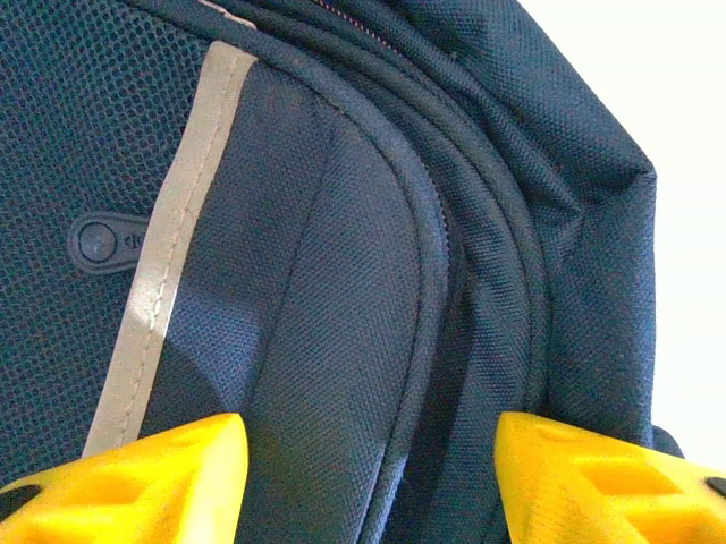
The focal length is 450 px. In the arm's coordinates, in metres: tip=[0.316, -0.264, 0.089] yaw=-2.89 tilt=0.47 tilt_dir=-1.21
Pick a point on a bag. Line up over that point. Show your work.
Bag: at (394, 204)
Spot straight below the gripper: (371, 437)
Gap right in the picture ~ 0.005 m
Gap up in the picture ~ 0.048 m
Picture right, in the arm's axes = (cos(yaw), sin(yaw)) = (cos(-2.89), sin(-2.89)) = (-0.969, -0.249)
Picture up, in the arm's axes = (-sin(yaw), cos(yaw)) = (0.249, -0.969)
Move = gap right * picture right + gap up * picture up = 0.005 * (-0.969, -0.249) + 0.048 * (0.249, -0.969) = (0.007, -0.048) m
New position = tip + move = (0.316, -0.264) + (0.007, -0.048) = (0.323, -0.312) m
Length of the move = sqrt(0.007**2 + (-0.048)**2) = 0.049 m
Lined up to begin with (within 0.02 m)? 0.049 >= 0.02, so no
